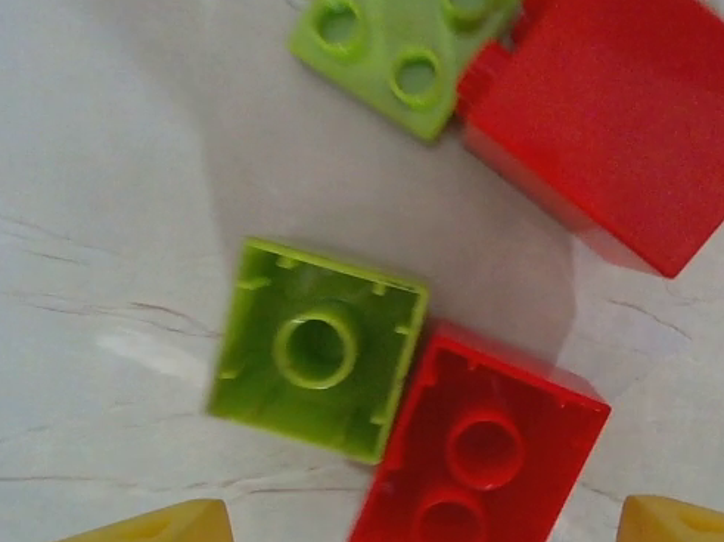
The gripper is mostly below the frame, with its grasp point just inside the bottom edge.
Check whether the upturned green lego at 319,349 sits less than 8 cm away from the jaw tips. Yes or no?
Yes
Tell me how far into the scene the upturned red lego at 472,486 sits, measured from the camera. A rough figure will do.
Looks like 10 cm.
Where do I need to move, side to side and up and down, to be pointing at the upturned red lego at 472,486? A rough figure will do.
Roughly 1 cm right and 0 cm up.
